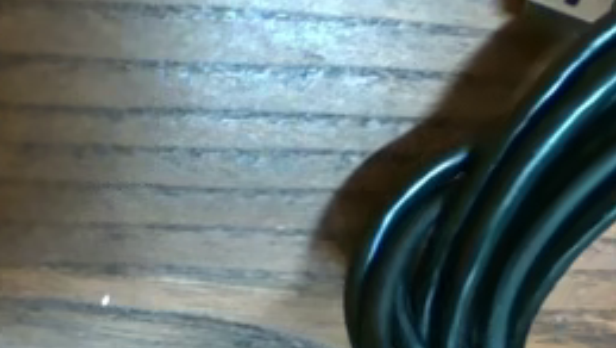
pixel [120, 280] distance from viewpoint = 11.9 cm
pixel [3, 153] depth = 11.2 cm
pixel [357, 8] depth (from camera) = 12.1 cm
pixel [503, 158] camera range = 11.1 cm
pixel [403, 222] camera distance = 11.6 cm
